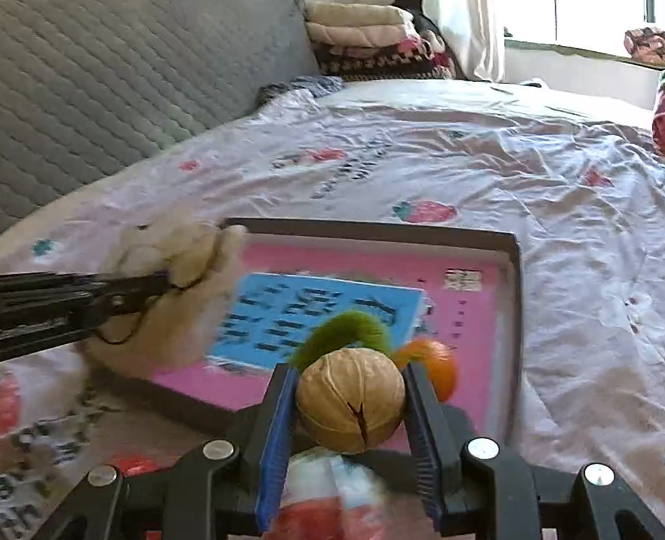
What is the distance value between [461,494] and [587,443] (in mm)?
162

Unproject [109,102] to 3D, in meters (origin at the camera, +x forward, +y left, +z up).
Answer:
(0.796, 0.557, 0.414)

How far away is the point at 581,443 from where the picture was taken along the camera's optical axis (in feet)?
0.559

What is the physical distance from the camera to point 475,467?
7.1 centimetres

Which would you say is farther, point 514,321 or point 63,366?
point 63,366

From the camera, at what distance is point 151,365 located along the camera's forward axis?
182mm

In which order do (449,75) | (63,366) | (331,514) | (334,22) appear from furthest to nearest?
1. (449,75)
2. (334,22)
3. (63,366)
4. (331,514)

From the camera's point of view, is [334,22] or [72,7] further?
[334,22]

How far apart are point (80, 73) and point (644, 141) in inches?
50.15

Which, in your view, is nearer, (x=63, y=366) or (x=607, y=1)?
(x=63, y=366)

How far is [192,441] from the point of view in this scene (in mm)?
210

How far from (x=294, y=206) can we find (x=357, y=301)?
0.228 m

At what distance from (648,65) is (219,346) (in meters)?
3.069

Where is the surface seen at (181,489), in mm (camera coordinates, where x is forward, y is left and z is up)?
(66, 31, -44)

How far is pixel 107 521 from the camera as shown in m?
0.055

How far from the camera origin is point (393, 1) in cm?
223.7

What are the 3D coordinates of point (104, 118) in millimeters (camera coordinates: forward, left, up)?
(790, 560, 367)

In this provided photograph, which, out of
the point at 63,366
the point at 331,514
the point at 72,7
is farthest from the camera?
the point at 72,7

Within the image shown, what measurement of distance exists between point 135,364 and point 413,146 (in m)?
0.583

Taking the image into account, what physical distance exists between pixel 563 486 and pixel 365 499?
83mm

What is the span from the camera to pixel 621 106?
105.3cm

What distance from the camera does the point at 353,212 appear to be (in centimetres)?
46.5

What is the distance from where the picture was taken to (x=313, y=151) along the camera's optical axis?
669 mm
